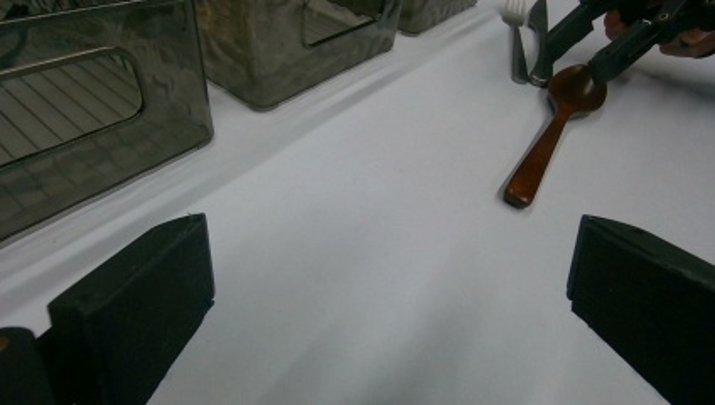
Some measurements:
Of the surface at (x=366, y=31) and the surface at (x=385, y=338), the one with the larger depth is the surface at (x=366, y=31).
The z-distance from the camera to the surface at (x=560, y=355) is 14.6 centimeters.
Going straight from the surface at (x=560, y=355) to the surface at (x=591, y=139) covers 17.3 centimeters.
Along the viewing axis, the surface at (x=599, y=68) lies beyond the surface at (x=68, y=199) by 10.4 centimeters.
